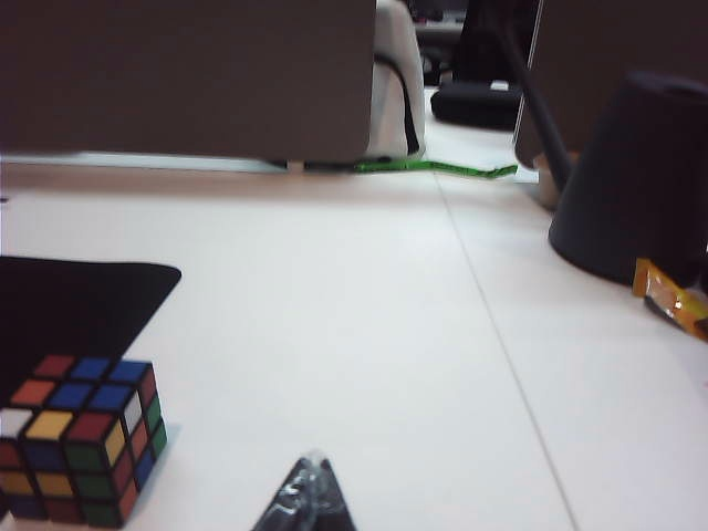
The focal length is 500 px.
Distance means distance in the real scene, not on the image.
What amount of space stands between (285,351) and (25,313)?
0.682ft

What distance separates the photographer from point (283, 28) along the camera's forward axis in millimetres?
605

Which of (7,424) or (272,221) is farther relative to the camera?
(272,221)

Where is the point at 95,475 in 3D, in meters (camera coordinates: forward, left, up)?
(0.233, 0.122, -0.098)

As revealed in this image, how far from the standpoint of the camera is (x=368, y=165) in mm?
725

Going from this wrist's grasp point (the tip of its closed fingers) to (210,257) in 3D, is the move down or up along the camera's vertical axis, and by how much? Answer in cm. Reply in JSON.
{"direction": "up", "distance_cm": 4.4}

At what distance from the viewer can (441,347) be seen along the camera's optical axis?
0.382m

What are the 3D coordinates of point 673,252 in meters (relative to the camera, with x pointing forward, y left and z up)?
(0.455, -0.282, 0.010)

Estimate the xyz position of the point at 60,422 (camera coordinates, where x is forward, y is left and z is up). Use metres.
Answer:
(0.231, 0.137, -0.072)

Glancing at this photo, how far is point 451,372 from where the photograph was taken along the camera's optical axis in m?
0.359

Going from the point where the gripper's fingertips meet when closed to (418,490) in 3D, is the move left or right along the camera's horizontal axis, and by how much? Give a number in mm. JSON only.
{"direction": "right", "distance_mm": 41}

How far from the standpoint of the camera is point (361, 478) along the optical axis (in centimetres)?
27.9

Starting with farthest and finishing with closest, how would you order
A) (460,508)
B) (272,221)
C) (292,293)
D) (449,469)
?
(272,221) → (292,293) → (449,469) → (460,508)

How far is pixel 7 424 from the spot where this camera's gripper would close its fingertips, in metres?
0.204

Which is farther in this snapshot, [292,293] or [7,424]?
[292,293]

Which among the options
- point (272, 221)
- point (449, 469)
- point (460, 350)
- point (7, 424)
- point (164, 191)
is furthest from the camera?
point (164, 191)

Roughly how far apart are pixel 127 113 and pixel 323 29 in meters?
0.278

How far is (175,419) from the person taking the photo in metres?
0.310

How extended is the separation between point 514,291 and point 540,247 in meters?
0.107

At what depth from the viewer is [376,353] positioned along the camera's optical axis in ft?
1.225

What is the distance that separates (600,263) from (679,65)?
29.2cm

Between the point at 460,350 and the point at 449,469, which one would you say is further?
the point at 460,350

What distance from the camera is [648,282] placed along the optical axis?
448 millimetres

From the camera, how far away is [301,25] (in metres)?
0.604

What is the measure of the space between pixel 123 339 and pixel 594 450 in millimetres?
326

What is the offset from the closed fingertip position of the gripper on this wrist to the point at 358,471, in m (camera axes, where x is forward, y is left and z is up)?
(0.187, -0.008, -0.079)

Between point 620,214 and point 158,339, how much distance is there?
0.411 m
